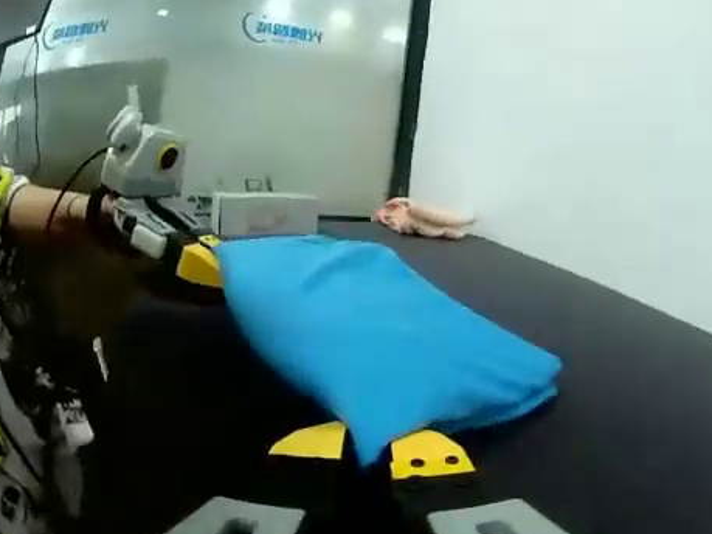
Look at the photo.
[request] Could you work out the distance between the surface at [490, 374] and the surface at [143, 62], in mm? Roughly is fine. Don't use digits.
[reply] One thousand millimetres
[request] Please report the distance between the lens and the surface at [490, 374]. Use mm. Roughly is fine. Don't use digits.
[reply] One hundred fifty-one millimetres
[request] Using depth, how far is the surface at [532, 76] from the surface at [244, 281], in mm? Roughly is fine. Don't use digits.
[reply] Seven hundred twenty-six millimetres
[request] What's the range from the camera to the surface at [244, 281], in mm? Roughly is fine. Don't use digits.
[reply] Two hundred nine millimetres
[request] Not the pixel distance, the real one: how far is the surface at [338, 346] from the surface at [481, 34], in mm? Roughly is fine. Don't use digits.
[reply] Nine hundred seven millimetres
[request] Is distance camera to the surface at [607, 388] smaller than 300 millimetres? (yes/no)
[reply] Yes
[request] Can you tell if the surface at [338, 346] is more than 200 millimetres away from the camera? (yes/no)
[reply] No
